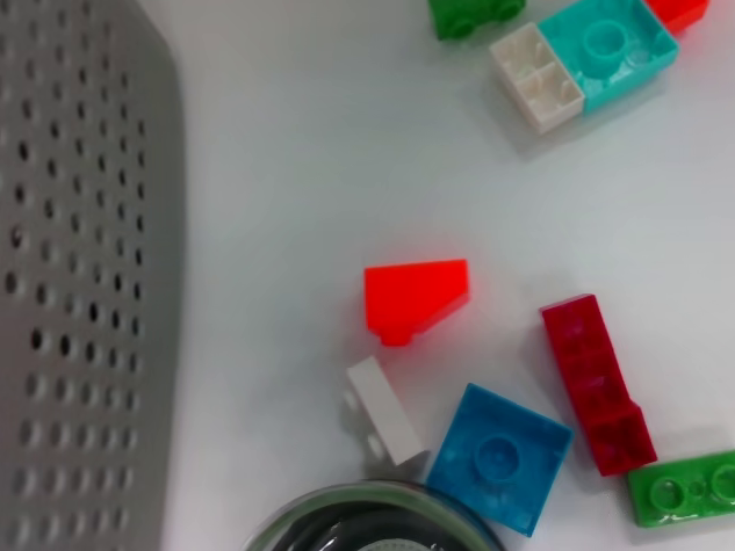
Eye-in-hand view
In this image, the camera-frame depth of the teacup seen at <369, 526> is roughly 19.4 cm.
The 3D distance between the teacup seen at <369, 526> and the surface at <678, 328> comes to 10.3 cm.
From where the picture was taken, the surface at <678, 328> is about 20.4 cm away.
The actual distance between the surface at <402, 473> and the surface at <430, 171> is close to 9.6 cm.
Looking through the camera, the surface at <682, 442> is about 19.7 cm away.
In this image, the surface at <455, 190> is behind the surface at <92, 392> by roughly 5.2 cm.
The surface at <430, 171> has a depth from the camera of 23.1 cm.
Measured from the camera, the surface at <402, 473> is 20.9 cm away.
